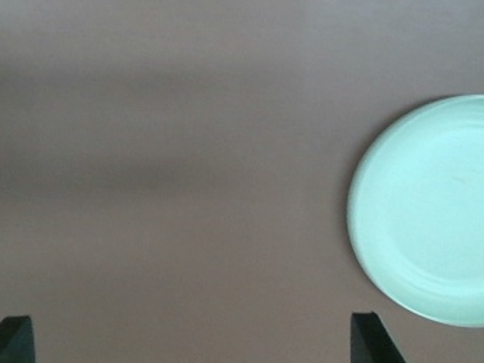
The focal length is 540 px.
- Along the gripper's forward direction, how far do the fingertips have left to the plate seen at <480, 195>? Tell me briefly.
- About 34.0 cm along the axis.
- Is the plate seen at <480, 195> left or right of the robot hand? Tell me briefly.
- Looks like right.
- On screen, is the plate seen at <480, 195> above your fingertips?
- Yes.
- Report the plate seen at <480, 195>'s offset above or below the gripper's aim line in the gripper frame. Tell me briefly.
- Shift 4.3 cm down.
